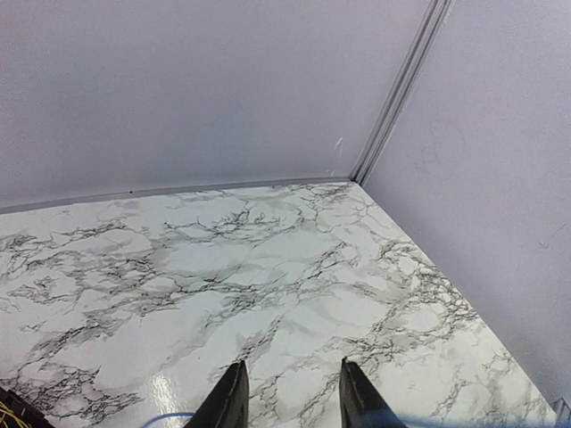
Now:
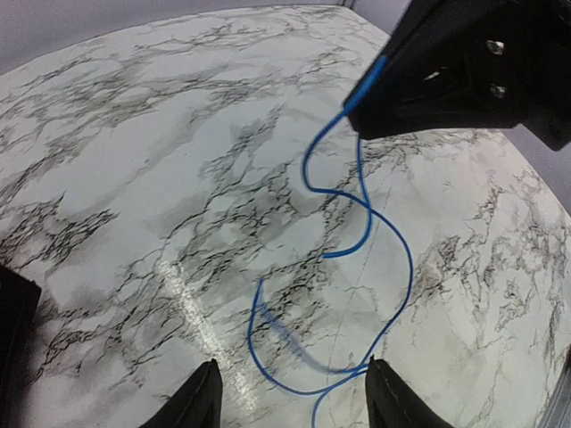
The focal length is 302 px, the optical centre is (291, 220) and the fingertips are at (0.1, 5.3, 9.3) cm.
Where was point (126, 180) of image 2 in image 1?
[151, 371]
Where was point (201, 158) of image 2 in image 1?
[211, 363]
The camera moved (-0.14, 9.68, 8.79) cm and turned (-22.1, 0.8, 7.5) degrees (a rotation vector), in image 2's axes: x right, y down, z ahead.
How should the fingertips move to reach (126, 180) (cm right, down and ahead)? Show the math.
Match in image 1: (151, 371)
Lens distortion: too large to triangulate
Estimated depth ~ 21.8 cm
Right of the camera ~ -13.3 cm
Down from the camera ~ -3.2 cm
Offset = (right, down, depth) - fingertips = (-13.3, -3.2, 21.8) - (0.1, 5.3, 9.3) = (-13.4, -8.5, 12.5) cm
Is that point where the fingertips would close? no
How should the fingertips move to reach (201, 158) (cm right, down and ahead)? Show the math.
Match in image 1: (211, 363)
Lens distortion: too large to triangulate
Estimated depth ~ 24.5 cm
Right of the camera ~ -7.6 cm
Down from the camera ~ -5.2 cm
Offset = (right, down, depth) - fingertips = (-7.6, -5.2, 24.5) - (0.1, 5.3, 9.3) = (-7.7, -10.5, 15.2) cm
Is that point where the fingertips would close? no
